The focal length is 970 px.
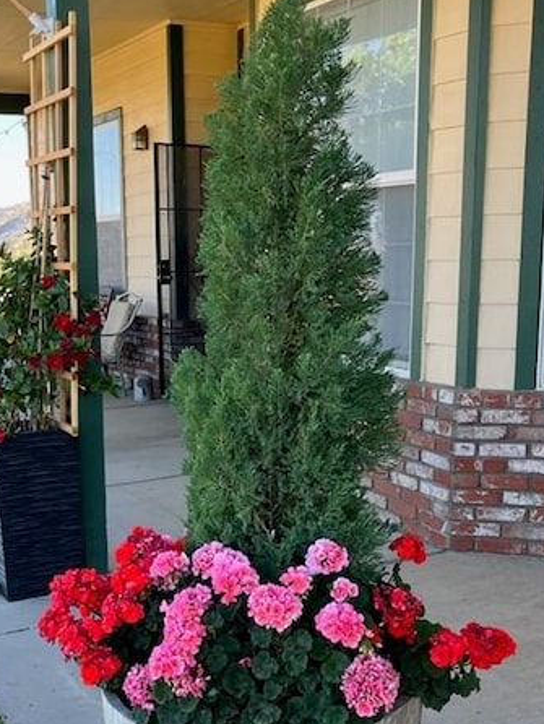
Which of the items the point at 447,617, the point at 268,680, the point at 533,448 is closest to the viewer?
the point at 268,680

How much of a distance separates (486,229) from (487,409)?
71 cm

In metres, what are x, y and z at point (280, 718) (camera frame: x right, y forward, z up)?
(0.02, 1.63, -0.62)

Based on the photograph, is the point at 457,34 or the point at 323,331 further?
the point at 457,34

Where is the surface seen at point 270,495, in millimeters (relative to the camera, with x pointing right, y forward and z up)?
(-3, 1899, -266)

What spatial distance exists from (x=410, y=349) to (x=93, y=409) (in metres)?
1.48

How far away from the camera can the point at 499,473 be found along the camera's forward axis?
3.97 metres

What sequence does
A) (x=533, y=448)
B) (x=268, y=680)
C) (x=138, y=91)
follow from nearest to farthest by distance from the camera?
(x=268, y=680) → (x=533, y=448) → (x=138, y=91)

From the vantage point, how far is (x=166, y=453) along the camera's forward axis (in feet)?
20.2

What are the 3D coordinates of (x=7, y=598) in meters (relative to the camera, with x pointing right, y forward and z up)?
(-1.00, 3.55, -0.89)

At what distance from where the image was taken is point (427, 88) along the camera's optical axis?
4.16 meters

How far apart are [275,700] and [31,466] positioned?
2076 millimetres

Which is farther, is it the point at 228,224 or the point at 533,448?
the point at 533,448

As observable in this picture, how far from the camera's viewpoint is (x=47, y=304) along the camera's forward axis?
139 inches

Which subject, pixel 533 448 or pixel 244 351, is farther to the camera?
pixel 533 448

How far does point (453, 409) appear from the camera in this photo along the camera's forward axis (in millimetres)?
3990

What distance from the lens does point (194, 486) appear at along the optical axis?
78.0 inches

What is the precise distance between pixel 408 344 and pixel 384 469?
231 cm

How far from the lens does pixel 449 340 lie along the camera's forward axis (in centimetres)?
406

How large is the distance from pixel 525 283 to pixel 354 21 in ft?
5.19

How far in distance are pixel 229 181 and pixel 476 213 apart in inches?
87.1

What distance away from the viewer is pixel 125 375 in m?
8.79

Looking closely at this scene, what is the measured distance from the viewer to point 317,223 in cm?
184
